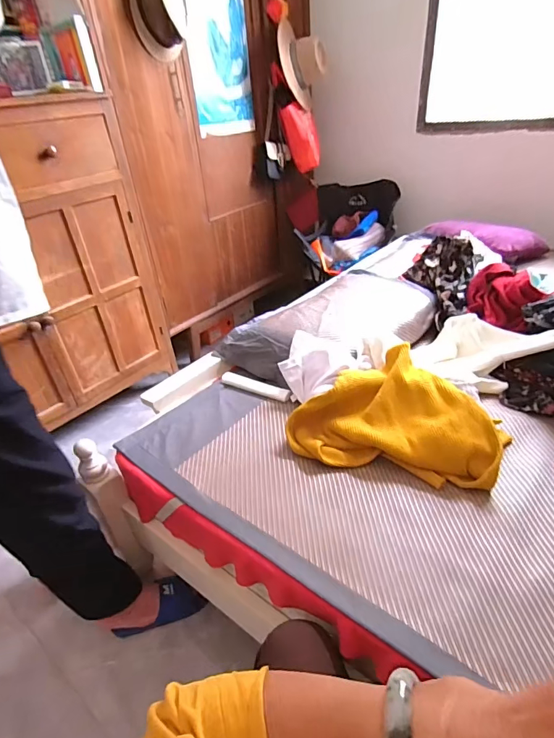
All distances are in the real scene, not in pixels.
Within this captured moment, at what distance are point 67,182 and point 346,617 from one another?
143.7 centimetres

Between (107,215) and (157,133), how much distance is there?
34.6 centimetres

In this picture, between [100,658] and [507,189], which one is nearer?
[100,658]

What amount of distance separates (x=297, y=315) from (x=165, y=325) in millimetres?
865

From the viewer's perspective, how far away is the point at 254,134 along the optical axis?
1.969 metres

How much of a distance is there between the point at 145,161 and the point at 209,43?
1.581ft

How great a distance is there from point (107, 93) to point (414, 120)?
47.83 inches

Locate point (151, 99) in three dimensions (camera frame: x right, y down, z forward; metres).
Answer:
(-0.422, -0.880, 1.529)

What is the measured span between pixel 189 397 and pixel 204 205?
43.24 inches

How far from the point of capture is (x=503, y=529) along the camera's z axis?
703 mm

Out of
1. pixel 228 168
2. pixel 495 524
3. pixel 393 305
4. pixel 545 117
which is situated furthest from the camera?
pixel 228 168

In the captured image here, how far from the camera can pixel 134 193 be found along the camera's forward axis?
1585 millimetres

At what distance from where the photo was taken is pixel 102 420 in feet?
5.845

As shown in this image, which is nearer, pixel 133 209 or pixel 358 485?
pixel 358 485

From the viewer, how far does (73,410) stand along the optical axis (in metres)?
1.586

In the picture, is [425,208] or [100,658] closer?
[100,658]

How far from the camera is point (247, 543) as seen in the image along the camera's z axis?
0.702 meters

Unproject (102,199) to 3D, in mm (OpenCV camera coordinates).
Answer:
(-589, -552, 1487)

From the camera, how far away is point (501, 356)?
1038 mm

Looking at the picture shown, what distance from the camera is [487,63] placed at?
1723 millimetres

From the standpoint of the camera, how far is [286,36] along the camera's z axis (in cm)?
179.6

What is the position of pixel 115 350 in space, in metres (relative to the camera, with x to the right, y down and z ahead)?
(-0.650, -0.059, 1.696)

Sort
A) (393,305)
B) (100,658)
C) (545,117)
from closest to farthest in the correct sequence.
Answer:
(100,658)
(393,305)
(545,117)
